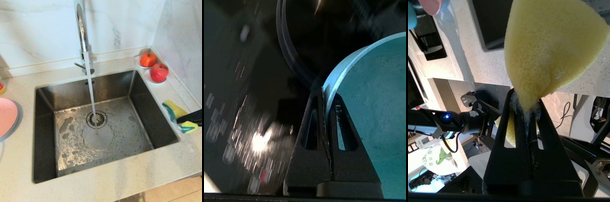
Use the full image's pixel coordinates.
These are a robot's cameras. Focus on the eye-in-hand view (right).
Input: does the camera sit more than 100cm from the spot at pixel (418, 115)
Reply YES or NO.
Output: NO.
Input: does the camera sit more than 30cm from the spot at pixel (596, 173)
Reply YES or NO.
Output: YES.
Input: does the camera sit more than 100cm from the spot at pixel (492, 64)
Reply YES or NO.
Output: NO.
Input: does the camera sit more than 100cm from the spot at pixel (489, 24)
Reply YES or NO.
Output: NO.
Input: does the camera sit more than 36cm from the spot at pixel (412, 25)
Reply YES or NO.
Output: YES.
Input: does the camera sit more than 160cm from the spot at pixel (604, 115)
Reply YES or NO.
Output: NO.
